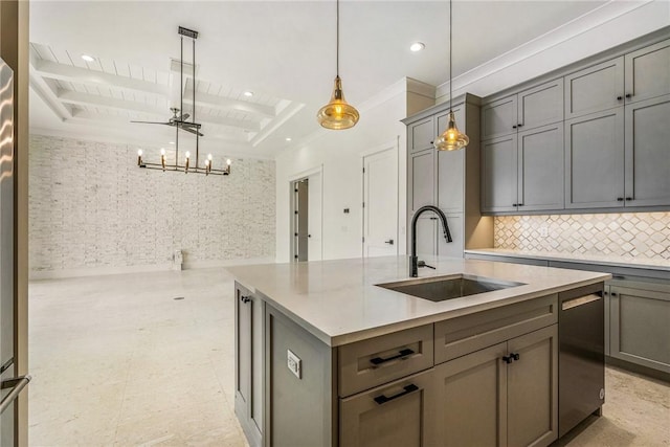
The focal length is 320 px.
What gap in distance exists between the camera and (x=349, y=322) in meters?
0.97

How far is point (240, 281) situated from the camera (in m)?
1.65

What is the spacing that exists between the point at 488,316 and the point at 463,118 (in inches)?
111

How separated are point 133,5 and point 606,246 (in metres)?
4.79

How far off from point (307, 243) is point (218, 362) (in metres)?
5.16

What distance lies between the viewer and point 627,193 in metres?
2.54

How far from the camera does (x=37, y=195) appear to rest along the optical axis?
20.6ft

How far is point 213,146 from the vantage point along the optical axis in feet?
25.6

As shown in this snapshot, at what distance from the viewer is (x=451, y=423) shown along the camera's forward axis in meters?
1.17

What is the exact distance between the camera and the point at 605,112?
2.66 meters

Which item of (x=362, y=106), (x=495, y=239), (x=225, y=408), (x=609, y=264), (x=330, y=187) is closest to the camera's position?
(x=225, y=408)

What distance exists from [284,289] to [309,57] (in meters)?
3.09

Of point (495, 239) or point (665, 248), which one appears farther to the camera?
point (495, 239)

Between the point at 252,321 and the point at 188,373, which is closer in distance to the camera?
the point at 252,321

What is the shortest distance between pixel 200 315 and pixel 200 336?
0.79 metres

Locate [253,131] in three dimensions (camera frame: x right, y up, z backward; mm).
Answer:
(-1732, 1966, -6734)

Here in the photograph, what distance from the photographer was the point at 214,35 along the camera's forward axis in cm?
318

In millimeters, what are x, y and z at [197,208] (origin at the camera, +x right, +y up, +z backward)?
(-3397, 362, -7785)

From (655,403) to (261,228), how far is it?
774 cm

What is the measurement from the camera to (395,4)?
2750 mm

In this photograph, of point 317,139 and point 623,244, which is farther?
point 317,139

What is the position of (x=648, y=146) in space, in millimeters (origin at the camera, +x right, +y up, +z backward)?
(2430, 600, -2445)

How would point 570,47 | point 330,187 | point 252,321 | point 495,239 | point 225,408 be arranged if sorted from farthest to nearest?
point 330,187 > point 495,239 > point 570,47 > point 225,408 > point 252,321
